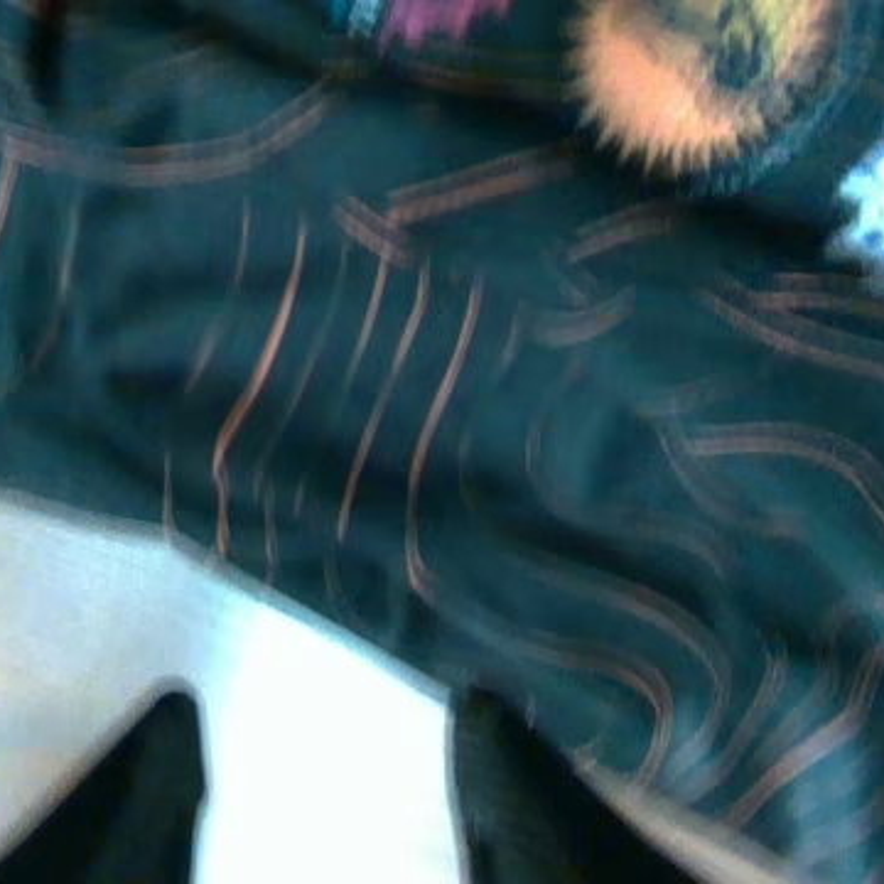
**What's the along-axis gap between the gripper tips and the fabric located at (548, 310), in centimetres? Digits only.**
7.7

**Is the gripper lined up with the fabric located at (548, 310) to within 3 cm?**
nope

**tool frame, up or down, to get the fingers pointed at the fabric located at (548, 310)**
up

